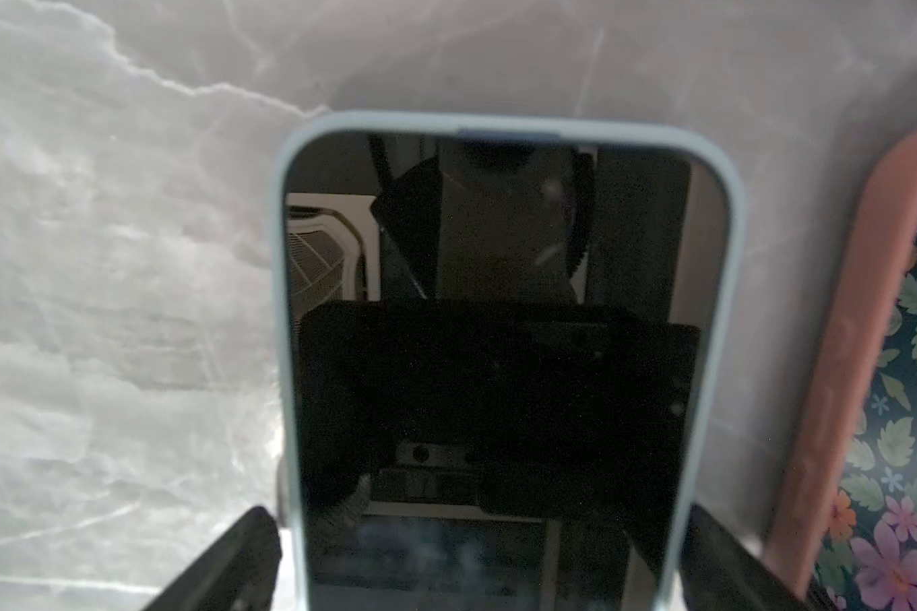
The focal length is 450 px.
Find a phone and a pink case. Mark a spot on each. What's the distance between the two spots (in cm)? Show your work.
Phone: pixel (507, 263), depth ≈ 7.9 cm
Pink case: pixel (915, 164), depth ≈ 7.1 cm
Difference in the image plane ≈ 6.5 cm
Depth difference = 7.9 − 7.1 = 0.8 cm
Distance = √(difference in the image plane² + depth difference²) = √(6.5² + 0.8²) = 6.5 cm
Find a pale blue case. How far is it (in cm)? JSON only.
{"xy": [574, 131], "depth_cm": 7.2}
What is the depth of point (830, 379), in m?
0.083
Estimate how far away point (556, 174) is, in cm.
7.5
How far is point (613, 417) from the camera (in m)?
0.083
